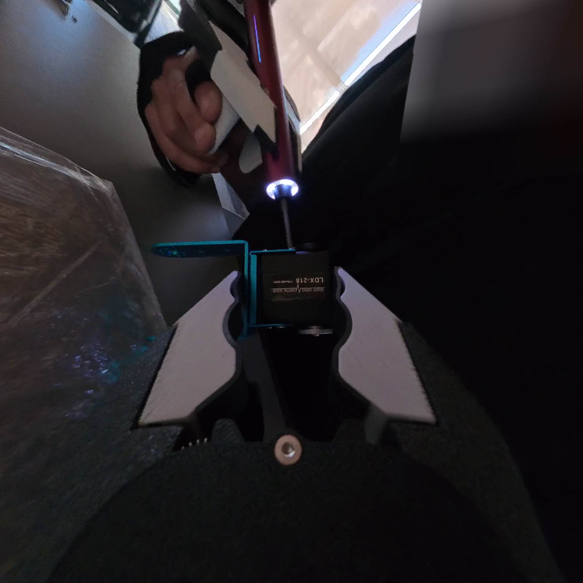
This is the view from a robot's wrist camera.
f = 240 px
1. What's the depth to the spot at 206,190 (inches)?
12.3 inches
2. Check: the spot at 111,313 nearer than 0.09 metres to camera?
no
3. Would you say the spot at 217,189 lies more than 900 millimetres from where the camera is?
no
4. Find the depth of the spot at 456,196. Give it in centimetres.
20.3 centimetres
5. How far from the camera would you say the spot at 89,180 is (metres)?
0.185 metres
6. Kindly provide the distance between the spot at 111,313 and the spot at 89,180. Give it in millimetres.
113 millimetres
